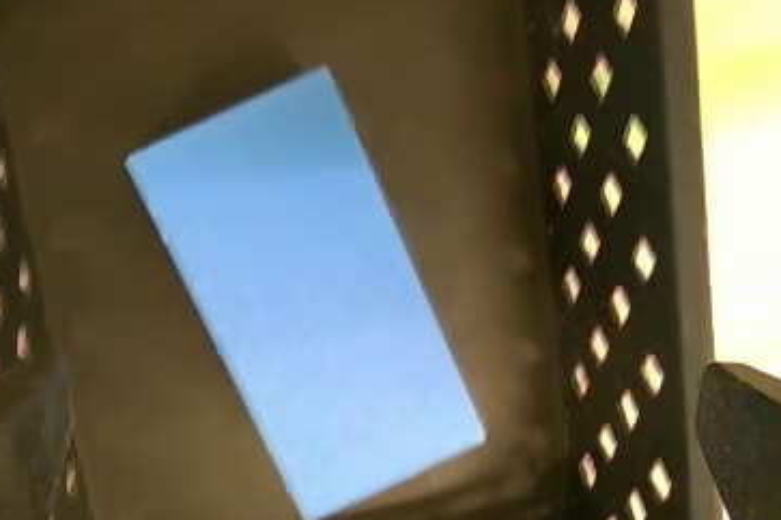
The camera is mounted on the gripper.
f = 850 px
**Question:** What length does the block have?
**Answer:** 0.079 m

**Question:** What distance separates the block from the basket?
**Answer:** 0.068 m

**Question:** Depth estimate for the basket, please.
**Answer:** 0.162 m

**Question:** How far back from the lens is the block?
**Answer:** 0.158 m

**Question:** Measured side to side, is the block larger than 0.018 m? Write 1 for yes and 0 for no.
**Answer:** 1

